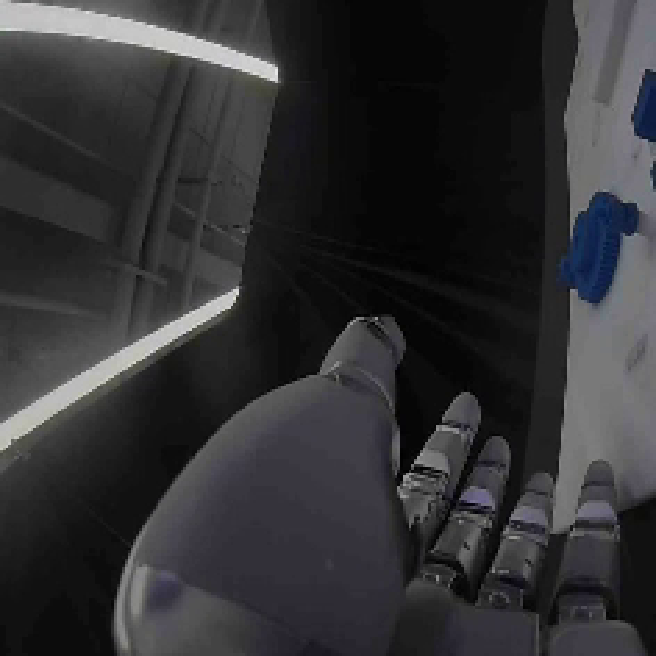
- Which one is farther, camera-wise: the surface at (576, 379) or the surface at (54, 309)?
- The surface at (54, 309)
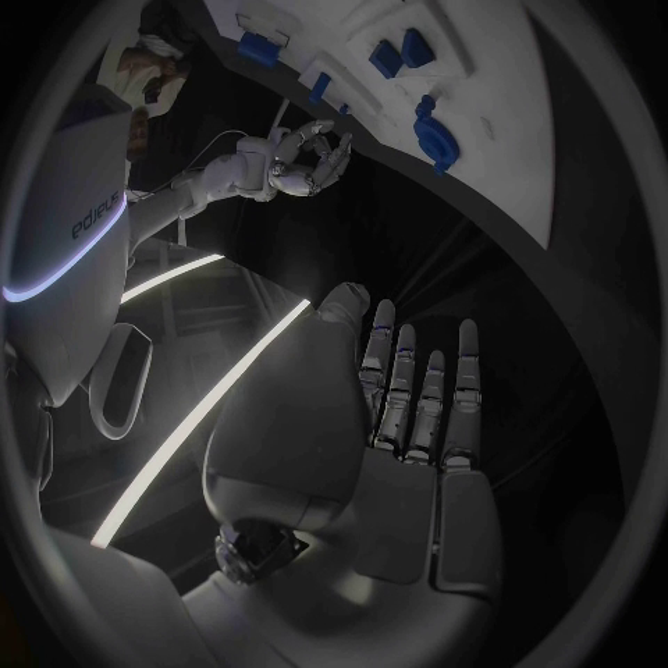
- Which one is farther, camera-wise: the surface at (210, 359) or the surface at (402, 131)?
- The surface at (210, 359)
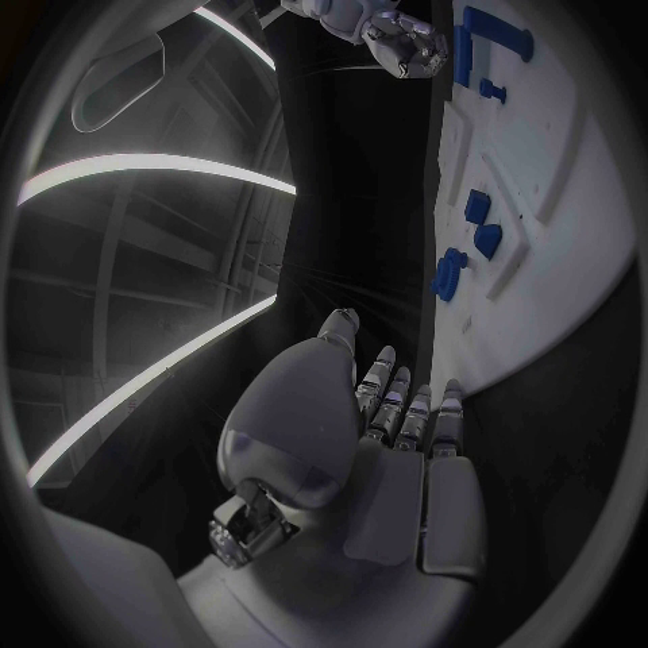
- Which one is farther, camera-wise: the surface at (456, 273) or the surface at (303, 249)?
- The surface at (303, 249)
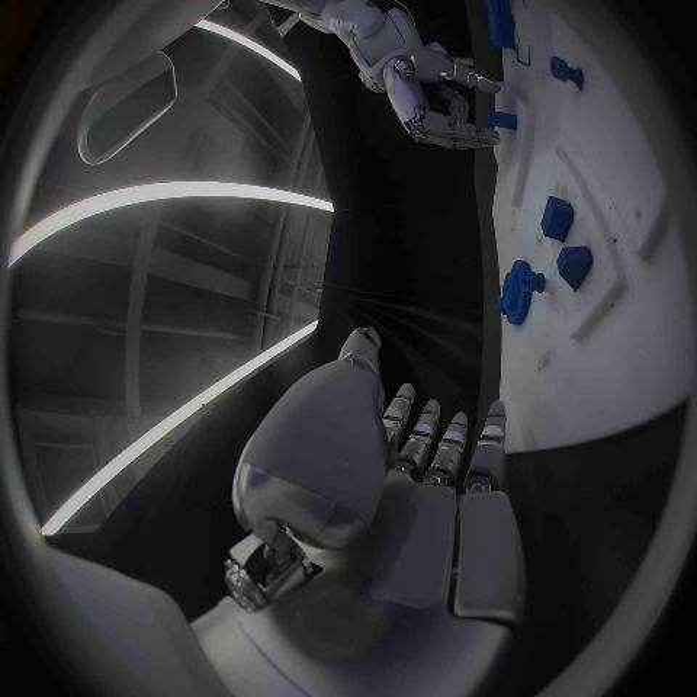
- Which one is farther, camera-wise: the surface at (260, 337) or the surface at (511, 325)?
- The surface at (260, 337)
